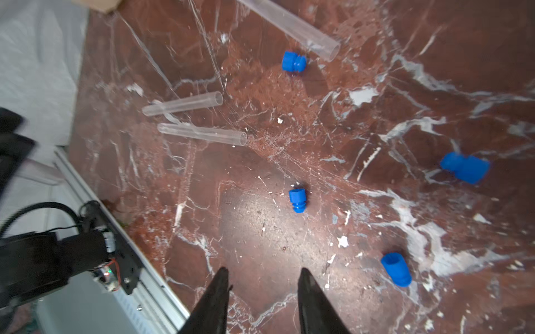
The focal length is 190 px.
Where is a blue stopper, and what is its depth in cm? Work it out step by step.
Position in the image: (393, 261)
Edges: (389, 275), (406, 264)
Apparent size = √((406 - 389)² + (275 - 264)²) = 20 px
Physical size ≈ 1.5 cm
Depth = focal length × physical size / apparent size = 190 × 1.5 / 20 = 14.2 cm
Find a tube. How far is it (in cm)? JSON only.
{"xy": [305, 34], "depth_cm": 18.2}
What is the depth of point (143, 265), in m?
0.329
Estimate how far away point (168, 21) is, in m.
0.273
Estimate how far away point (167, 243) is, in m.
0.296
